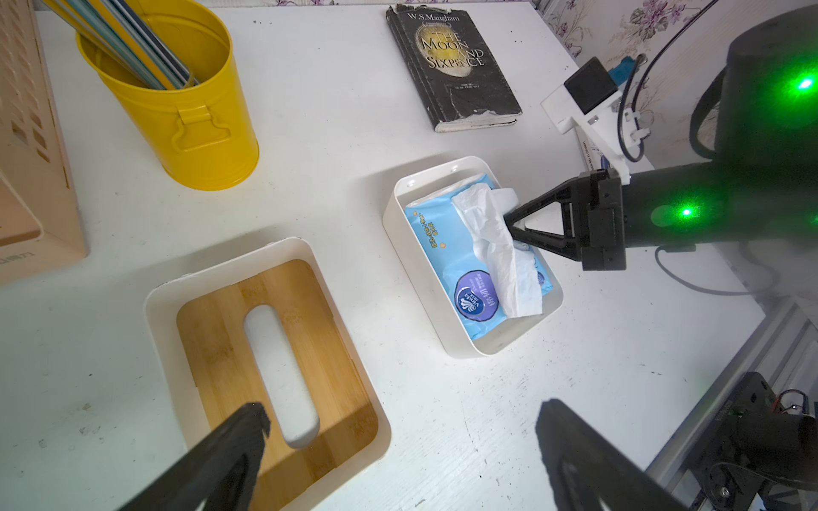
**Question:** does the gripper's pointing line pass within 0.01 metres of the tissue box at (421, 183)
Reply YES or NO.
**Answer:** NO

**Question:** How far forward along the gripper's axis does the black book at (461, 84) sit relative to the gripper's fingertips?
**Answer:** approx. 42.8 centimetres

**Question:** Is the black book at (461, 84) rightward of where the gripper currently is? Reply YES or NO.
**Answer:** YES

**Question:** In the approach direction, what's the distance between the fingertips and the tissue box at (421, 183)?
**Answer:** approx. 24.6 centimetres

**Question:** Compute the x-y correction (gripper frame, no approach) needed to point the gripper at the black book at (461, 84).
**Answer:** right by 8.7 centimetres / up by 10.5 centimetres

